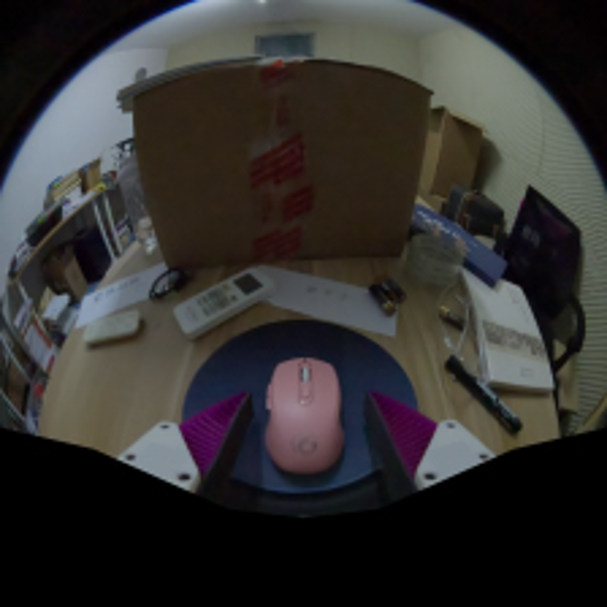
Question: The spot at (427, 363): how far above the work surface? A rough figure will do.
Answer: 0.00 m

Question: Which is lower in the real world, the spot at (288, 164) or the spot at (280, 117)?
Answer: the spot at (288, 164)

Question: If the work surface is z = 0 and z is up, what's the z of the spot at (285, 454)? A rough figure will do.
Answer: 0.04 m

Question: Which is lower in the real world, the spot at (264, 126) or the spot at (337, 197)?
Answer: the spot at (337, 197)

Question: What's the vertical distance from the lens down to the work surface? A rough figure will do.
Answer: 0.22 m

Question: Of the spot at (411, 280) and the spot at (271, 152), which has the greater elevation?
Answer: the spot at (271, 152)

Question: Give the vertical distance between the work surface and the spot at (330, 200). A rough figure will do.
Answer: 0.11 m

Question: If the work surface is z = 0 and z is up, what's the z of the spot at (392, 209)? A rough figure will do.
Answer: 0.09 m

